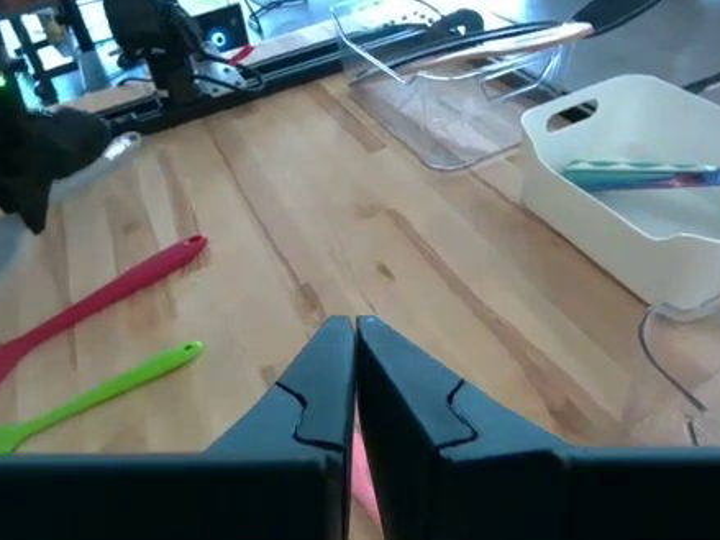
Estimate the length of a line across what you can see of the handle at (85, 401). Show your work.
Actual size ≈ 14.3 cm
Edge pixels: (20, 434), (202, 343)
Size in pixels = sqrt((202 - 20)^2 + (434 - 343)^2) = 203 px
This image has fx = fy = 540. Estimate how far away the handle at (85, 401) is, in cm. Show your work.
Distance = focal length * actual size / size in pixels = 540 * 14.3 / 203 = 38.0 cm
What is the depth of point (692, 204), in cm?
43.7
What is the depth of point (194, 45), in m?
0.653
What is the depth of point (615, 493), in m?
0.035
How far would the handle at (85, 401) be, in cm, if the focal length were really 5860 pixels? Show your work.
Distance = focal length * actual size / size in pixels = 5860 * 14.3 / 203 = 412.8 cm
